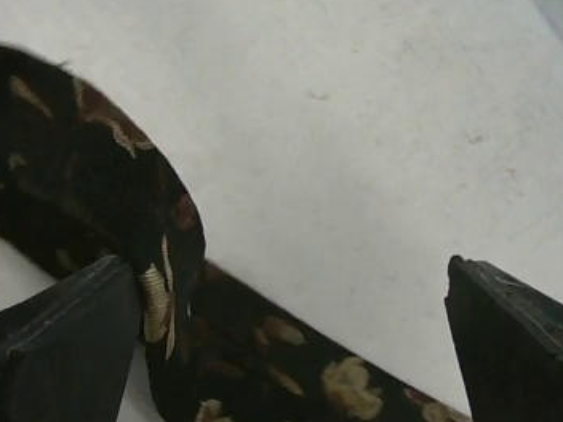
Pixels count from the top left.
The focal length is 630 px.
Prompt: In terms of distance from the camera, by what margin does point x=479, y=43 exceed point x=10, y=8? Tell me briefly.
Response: by 0.066 m

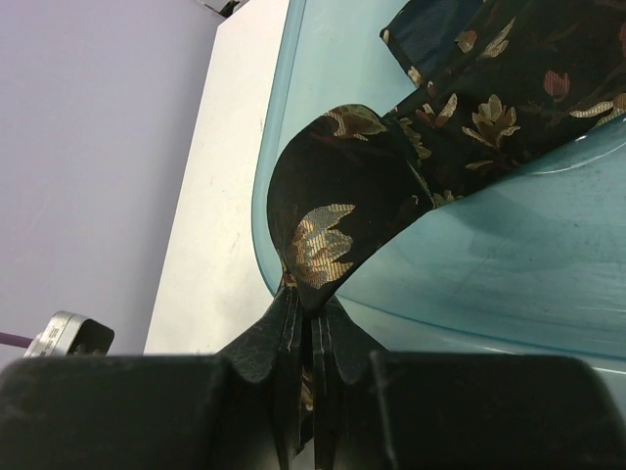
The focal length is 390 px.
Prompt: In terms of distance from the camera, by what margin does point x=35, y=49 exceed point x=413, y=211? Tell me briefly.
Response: by 0.373 m

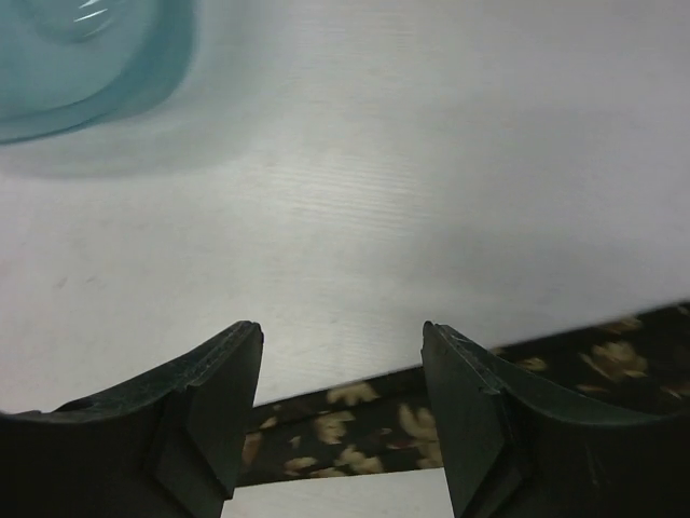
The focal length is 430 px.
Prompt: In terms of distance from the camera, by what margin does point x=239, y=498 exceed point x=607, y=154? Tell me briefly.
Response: by 0.052 m

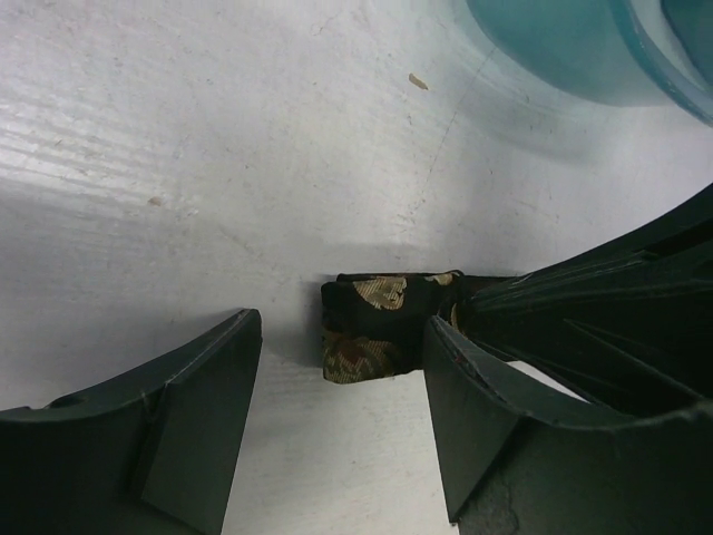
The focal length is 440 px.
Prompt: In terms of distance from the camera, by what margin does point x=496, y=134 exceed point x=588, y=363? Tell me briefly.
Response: by 0.077 m

